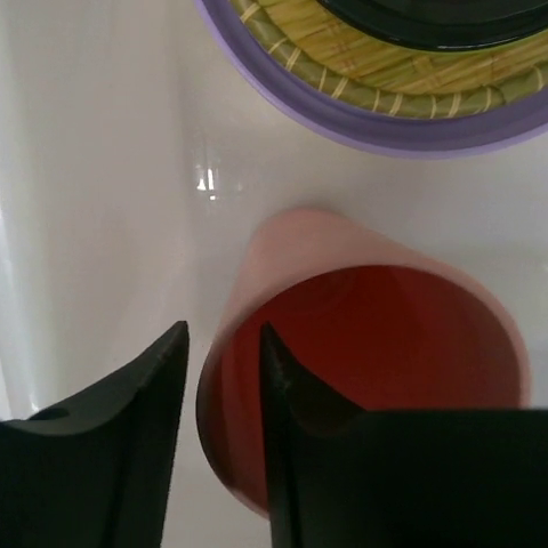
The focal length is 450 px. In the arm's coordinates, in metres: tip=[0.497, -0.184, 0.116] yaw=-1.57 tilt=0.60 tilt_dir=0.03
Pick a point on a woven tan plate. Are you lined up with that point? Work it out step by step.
Woven tan plate: at (368, 73)
Spot straight below the gripper: (233, 259)
Gap right in the picture ~ 0.054 m
Gap up in the picture ~ 0.086 m
Picture right, in the arm's axes = (cos(yaw), sin(yaw)) = (cos(-1.57), sin(-1.57)) = (0.001, -1.000)
Picture up, in the arm's axes = (-sin(yaw), cos(yaw)) = (1.000, 0.001)
Move = gap right * picture right + gap up * picture up = 0.054 * (0.001, -1.000) + 0.086 * (1.000, 0.001) = (0.086, -0.054) m
New position = tip + move = (0.497, -0.184) + (0.086, -0.054) = (0.583, -0.238) m
Distance to move = sqrt(0.086**2 + (-0.054)**2) = 0.102 m
Lined up (within 0.02 m)? 0.102 >= 0.02, so no
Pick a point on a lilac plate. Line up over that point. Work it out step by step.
Lilac plate: at (365, 130)
Spot straight below the gripper: (233, 259)
Gap right in the picture ~ 0.054 m
Gap up in the picture ~ 0.065 m
Picture right, in the arm's axes = (cos(yaw), sin(yaw)) = (cos(-1.57), sin(-1.57)) = (0.001, -1.000)
Picture up, in the arm's axes = (-sin(yaw), cos(yaw)) = (1.000, 0.001)
Move = gap right * picture right + gap up * picture up = 0.054 * (0.001, -1.000) + 0.065 * (1.000, 0.001) = (0.065, -0.054) m
New position = tip + move = (0.497, -0.184) + (0.065, -0.054) = (0.562, -0.238) m
Distance to move = sqrt(0.065**2 + (-0.054)**2) = 0.085 m
Lined up to begin with (within 0.02 m)? 0.085 >= 0.02, so no
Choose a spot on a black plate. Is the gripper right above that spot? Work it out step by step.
Black plate: at (434, 25)
Spot straight below the gripper: (233, 259)
Gap right in the picture ~ 0.073 m
Gap up in the picture ~ 0.100 m
Picture right, in the arm's axes = (cos(yaw), sin(yaw)) = (cos(-1.57), sin(-1.57)) = (0.001, -1.000)
Picture up, in the arm's axes = (-sin(yaw), cos(yaw)) = (1.000, 0.001)
Move = gap right * picture right + gap up * picture up = 0.073 * (0.001, -1.000) + 0.100 * (1.000, 0.001) = (0.100, -0.073) m
New position = tip + move = (0.497, -0.184) + (0.100, -0.073) = (0.597, -0.257) m
Distance to move = sqrt(0.100**2 + (-0.073)**2) = 0.124 m
Lined up (within 0.02 m)? 0.124 >= 0.02, so no
